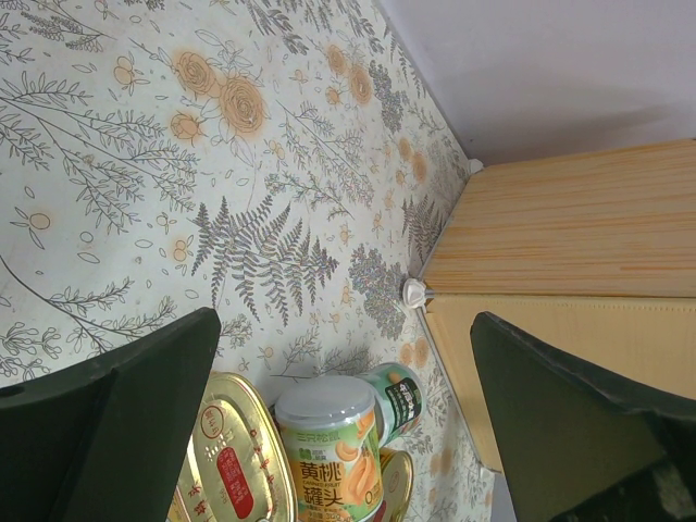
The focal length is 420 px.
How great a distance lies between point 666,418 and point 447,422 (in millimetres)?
586

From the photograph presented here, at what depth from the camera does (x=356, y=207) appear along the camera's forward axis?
0.43 m

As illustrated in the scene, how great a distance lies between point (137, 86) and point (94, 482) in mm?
236

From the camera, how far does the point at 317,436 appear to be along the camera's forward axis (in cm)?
28.7

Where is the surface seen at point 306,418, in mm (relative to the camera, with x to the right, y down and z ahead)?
(-31, 104, 291)

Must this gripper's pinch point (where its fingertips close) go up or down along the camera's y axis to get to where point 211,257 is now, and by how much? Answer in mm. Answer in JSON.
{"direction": "up", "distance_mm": 25}

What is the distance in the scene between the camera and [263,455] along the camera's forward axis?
269 millimetres

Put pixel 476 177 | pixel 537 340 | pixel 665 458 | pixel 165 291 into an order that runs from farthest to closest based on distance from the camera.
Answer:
1. pixel 476 177
2. pixel 165 291
3. pixel 537 340
4. pixel 665 458

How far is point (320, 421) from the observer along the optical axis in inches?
11.32

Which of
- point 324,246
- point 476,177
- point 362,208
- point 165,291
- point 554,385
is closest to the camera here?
point 554,385

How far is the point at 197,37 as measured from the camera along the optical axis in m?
0.28

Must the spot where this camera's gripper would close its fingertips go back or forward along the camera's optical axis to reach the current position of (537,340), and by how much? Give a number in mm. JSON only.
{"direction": "back", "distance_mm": 36}

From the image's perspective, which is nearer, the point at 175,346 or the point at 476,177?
the point at 175,346

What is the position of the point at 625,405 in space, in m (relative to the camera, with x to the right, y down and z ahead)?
(0.046, 0.023, 0.070)

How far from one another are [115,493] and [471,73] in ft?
2.00

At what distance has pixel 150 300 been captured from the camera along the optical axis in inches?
9.90

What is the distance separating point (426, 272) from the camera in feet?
1.73

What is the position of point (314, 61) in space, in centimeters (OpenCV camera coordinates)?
(-3.2, -18.6, 38.1)

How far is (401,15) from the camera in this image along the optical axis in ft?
1.66

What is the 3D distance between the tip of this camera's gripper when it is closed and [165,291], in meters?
0.16

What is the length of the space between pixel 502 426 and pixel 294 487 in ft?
0.69

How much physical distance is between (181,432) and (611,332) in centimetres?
41.7

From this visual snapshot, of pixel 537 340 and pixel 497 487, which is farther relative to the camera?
pixel 497 487

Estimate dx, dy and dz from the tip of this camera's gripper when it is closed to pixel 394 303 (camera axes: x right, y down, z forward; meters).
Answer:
(0.054, 0.024, 0.338)

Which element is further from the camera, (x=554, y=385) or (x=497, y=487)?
(x=497, y=487)

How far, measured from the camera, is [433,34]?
525mm

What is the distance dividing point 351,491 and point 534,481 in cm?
22.8
